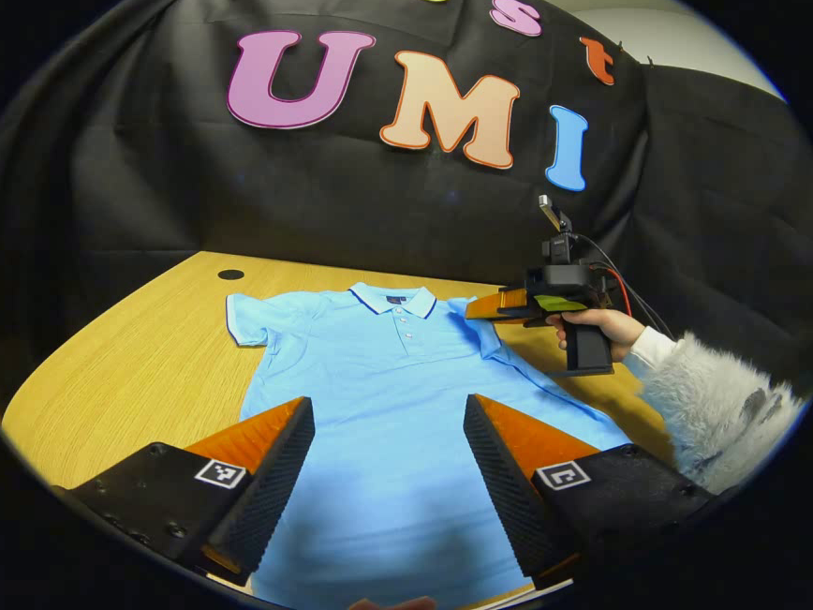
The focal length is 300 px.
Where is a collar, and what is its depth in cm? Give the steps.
Pixel: (371, 294)
Edge pixels: (357, 297), (435, 303)
Size in pixels = sqrt((435 - 357)^2 + (303 - 297)^2) = 78 px
True size ≈ 13.4 cm
Distance = focal length * true size / size in pixels = 300 * 13.4 / 78 = 51.5 cm
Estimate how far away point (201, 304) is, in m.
0.369
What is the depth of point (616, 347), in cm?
25.8
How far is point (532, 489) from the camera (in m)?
0.063
